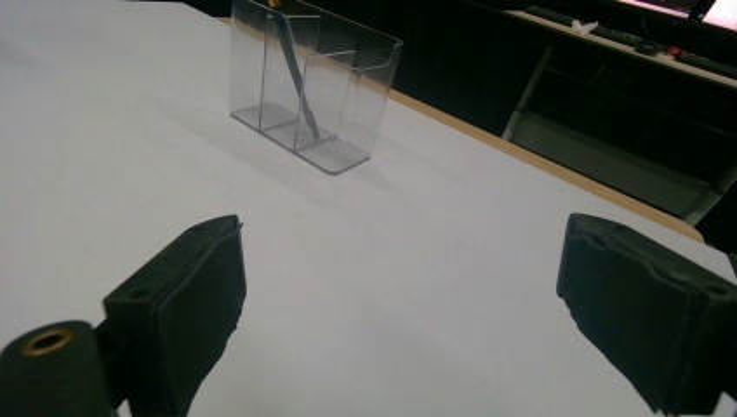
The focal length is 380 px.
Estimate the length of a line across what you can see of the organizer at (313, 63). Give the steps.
Real size ≈ 13.3 cm
Opposite edges: (231, 65), (384, 105)
Size in the image = √((384 - 231)² + (105 - 65)²) = 158 px
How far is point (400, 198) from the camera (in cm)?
30.1
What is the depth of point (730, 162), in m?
1.37
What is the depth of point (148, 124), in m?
0.30
